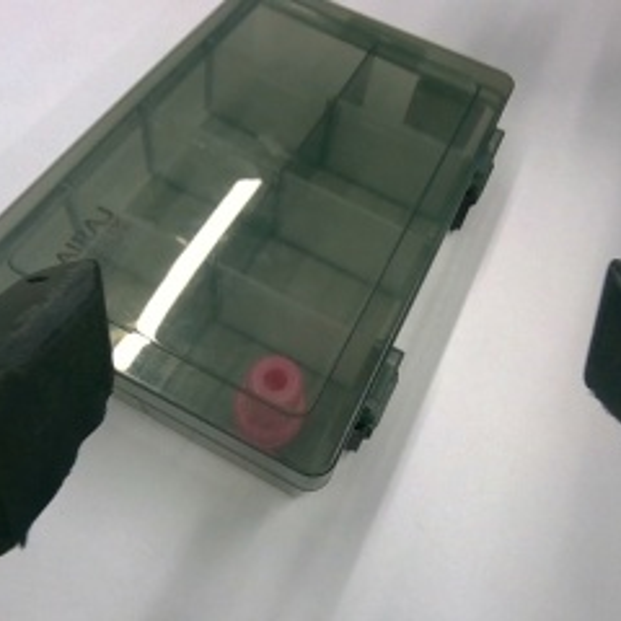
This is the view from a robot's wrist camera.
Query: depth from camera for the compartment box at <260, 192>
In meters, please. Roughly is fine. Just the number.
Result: 0.22
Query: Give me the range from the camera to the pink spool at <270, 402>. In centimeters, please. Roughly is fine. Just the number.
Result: 17
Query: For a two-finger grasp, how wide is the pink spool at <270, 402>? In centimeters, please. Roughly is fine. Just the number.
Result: 2
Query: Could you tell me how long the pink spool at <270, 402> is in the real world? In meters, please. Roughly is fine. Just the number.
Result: 0.03
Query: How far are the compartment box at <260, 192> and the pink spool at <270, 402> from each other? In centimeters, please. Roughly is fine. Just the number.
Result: 9
